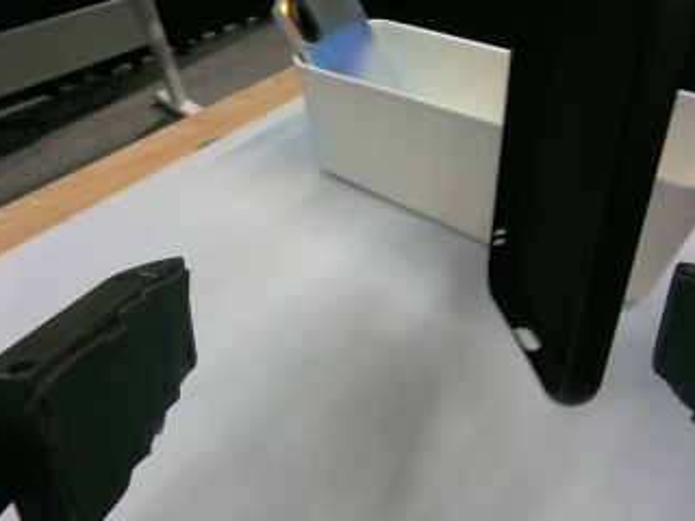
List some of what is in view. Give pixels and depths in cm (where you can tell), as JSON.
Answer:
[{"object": "case", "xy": [572, 196]}, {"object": "pale blue phone", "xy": [339, 33], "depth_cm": 35.0}, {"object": "white bin", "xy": [409, 140], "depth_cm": 30.4}]

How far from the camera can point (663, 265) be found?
0.808 feet

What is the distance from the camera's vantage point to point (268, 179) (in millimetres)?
396

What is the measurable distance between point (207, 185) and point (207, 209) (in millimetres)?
33

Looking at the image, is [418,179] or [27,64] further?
[27,64]

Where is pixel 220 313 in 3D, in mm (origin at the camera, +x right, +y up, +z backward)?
(-78, -33, -300)

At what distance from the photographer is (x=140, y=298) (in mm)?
75

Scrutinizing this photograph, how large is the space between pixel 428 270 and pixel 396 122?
9.8cm

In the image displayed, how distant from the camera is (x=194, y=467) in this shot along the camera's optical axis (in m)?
0.23

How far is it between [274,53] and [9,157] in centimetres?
111.2

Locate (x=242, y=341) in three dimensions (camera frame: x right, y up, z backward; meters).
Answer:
(-0.061, -0.048, -0.284)

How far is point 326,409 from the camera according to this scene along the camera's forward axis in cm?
24.9

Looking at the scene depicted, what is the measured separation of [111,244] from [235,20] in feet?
7.63

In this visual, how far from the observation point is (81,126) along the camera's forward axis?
178.8 centimetres

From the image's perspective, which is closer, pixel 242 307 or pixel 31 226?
pixel 242 307

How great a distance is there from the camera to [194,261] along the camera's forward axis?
0.34 metres

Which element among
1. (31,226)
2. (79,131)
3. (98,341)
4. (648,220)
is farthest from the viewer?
(79,131)

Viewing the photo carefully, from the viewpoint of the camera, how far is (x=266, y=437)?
0.24 m
